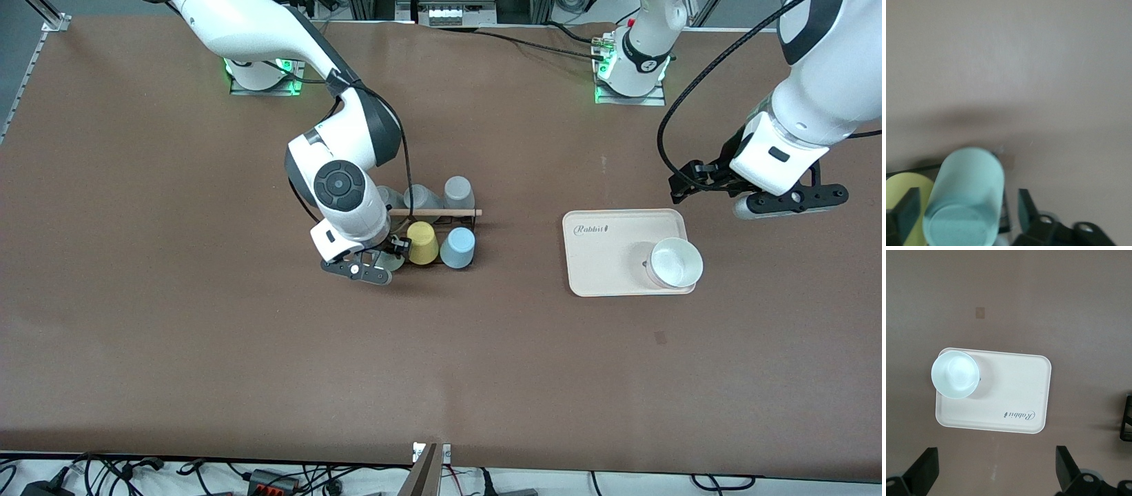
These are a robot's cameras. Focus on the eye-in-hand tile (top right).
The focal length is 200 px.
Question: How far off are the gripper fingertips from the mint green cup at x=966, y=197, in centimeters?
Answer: 1.4 centimeters

